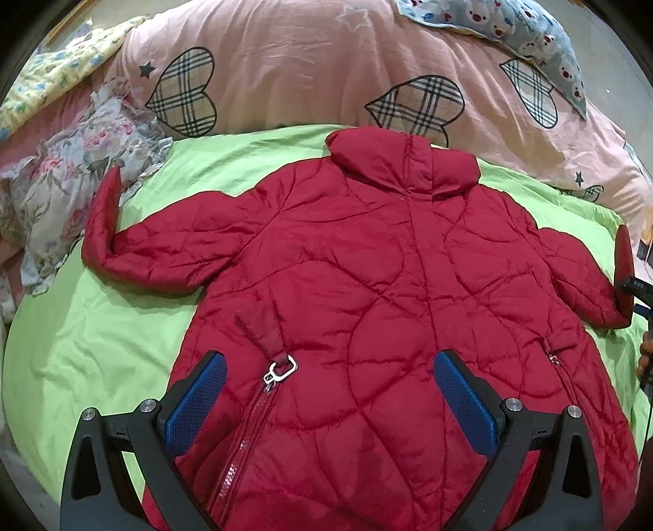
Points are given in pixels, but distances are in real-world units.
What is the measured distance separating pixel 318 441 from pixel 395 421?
6.4 centimetres

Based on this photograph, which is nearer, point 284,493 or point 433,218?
point 284,493

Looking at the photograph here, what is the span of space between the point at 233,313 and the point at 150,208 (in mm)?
301

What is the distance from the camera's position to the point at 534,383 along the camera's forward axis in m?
0.182

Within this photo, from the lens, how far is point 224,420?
16.9 centimetres

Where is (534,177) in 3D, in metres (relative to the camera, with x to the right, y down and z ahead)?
(0.508, -0.251, 0.437)

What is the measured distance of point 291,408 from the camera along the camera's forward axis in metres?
0.184

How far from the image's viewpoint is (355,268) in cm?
26.7

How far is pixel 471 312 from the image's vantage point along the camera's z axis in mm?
243

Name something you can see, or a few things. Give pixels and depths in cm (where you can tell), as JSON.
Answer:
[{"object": "floral cloth", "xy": [73, 172]}, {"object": "pink duvet", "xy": [306, 61], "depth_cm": 31.9}, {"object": "blue printed blanket", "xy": [530, 36]}, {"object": "red quilted jacket", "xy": [367, 266], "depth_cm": 27.2}, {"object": "green sheet", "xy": [102, 347]}]

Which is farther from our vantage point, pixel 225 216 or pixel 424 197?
pixel 424 197

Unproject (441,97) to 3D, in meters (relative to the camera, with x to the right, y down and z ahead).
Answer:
(0.211, -0.343, 0.354)

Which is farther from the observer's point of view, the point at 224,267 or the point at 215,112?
the point at 215,112

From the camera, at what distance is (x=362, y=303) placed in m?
0.242

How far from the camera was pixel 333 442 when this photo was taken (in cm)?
16.6

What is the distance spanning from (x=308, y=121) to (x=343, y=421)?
48.7 centimetres

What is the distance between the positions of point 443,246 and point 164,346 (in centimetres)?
35.3

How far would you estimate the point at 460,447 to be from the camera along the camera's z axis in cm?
16.0
